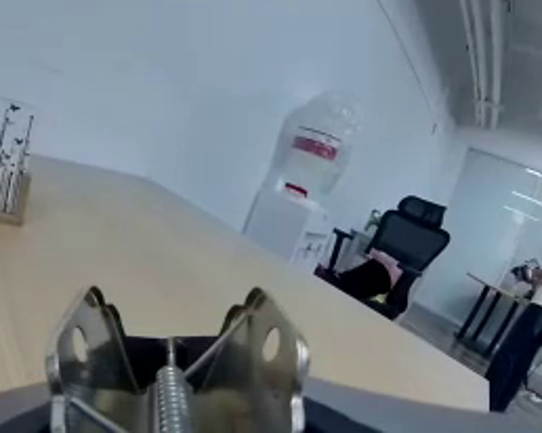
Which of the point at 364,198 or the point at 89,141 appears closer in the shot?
the point at 89,141

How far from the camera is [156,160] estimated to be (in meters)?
1.028

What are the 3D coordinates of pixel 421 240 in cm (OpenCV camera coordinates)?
(106.4, 16.7, 228.7)

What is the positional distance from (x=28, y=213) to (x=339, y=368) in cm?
42.7

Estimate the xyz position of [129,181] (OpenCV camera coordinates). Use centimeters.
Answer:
(-38.9, -9.9, 81.8)

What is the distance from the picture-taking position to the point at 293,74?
1.431m

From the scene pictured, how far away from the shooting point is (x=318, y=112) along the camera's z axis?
1446 mm

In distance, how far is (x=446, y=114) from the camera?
395.9 centimetres

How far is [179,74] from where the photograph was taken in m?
0.972

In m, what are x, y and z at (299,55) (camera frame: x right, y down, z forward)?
(0.159, -0.734, 1.418)

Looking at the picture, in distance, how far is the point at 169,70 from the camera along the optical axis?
3.070ft

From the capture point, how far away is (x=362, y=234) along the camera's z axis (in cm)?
276.2

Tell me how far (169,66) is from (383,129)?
1967mm

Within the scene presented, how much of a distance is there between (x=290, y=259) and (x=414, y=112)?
229.3 cm

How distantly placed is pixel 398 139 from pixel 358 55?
3.853 ft

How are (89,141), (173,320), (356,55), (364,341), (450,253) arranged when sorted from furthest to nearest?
(450,253) > (356,55) > (89,141) > (364,341) > (173,320)

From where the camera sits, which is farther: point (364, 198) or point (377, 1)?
point (364, 198)

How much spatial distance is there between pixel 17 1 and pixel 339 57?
1559 millimetres

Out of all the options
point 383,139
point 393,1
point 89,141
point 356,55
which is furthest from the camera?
point 383,139

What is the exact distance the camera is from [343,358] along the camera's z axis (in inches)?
14.16

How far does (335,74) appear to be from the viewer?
1703 millimetres

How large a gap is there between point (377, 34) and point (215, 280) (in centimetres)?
212.1

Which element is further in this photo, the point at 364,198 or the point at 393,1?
the point at 364,198
